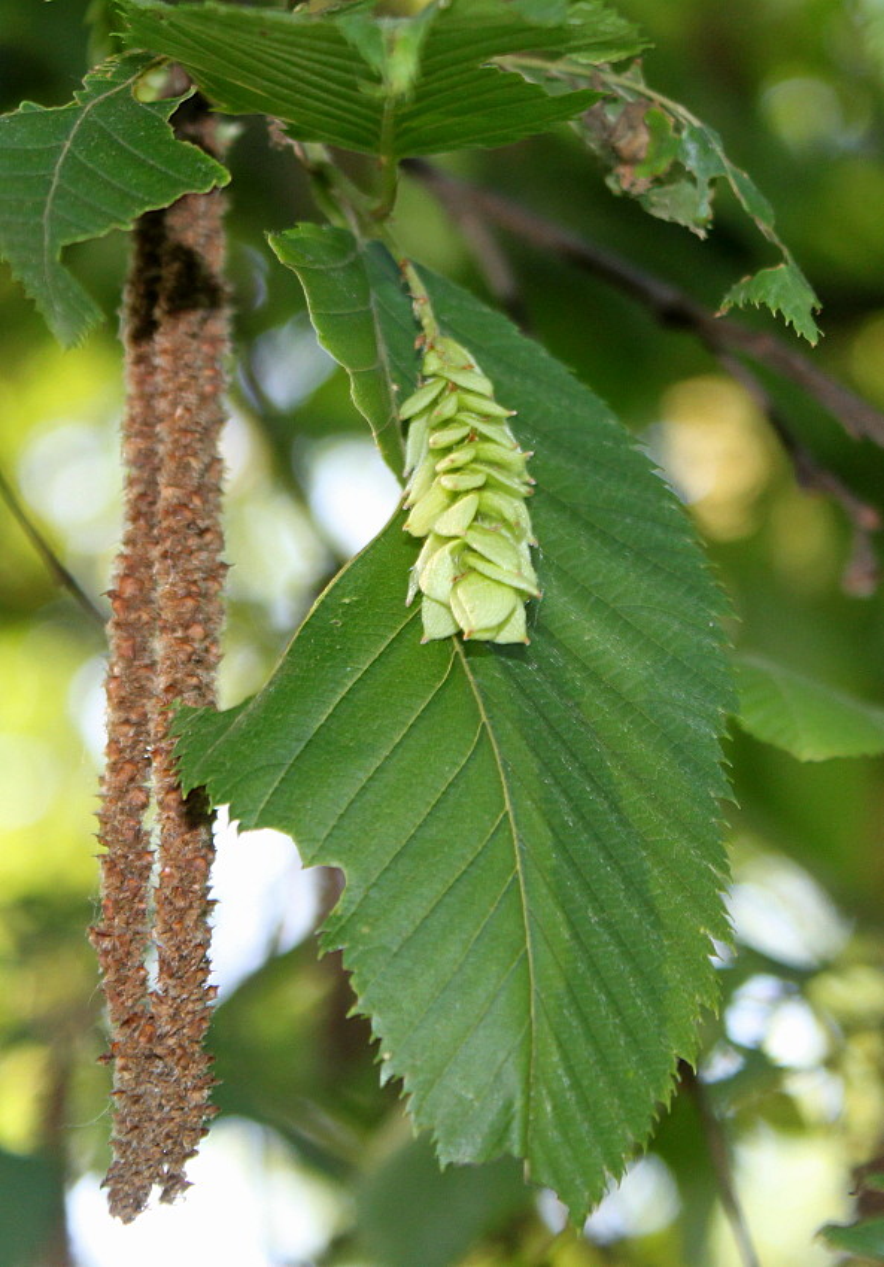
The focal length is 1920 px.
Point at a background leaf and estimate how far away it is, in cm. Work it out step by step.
Location: (515, 793)
Opposite edges: (485, 309), (537, 1181)
Apparent span = √((537 − 485)² + (1181 − 309)²) = 874 px
Actual span ≈ 8.7 cm
Distance = focal length × actual span ÷ apparent span = 1920 × 8.7 ÷ 874 = 19.1 cm
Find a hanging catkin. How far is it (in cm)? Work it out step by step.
Location: (154, 683)
Opposite edges: (127, 1220), (181, 111)
Apparent span = √((181 − 127)² + (1220 − 111)²) = 1110 px
Actual span ≈ 10.6 cm
Distance = focal length × actual span ÷ apparent span = 1920 × 10.6 ÷ 1110 = 18.3 cm
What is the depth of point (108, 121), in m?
0.184
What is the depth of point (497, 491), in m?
0.182
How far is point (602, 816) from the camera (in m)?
0.194
